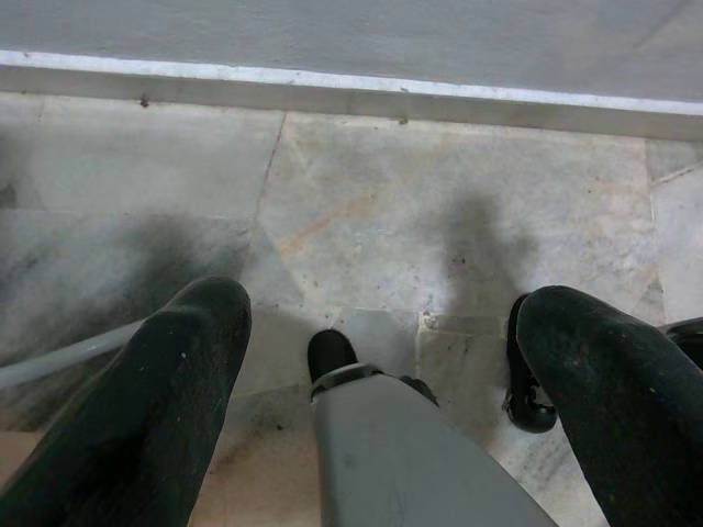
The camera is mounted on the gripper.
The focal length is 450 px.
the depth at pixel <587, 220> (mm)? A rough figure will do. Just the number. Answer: 666
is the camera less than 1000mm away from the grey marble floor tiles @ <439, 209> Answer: yes
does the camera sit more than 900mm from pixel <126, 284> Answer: no
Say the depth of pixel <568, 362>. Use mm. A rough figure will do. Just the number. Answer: 82
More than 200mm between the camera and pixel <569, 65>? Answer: yes
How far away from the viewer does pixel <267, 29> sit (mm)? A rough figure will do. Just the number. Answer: 486
